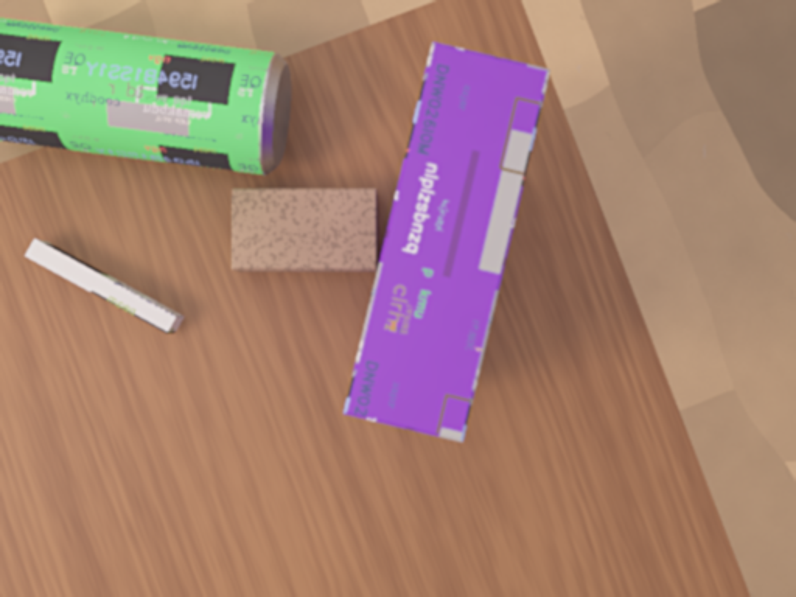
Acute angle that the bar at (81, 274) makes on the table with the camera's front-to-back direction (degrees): 62
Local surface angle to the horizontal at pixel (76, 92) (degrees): 15
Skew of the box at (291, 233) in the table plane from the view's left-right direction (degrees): 0
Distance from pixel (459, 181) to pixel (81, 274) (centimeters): 21.6
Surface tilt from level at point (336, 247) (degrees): 0
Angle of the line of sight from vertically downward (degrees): 2
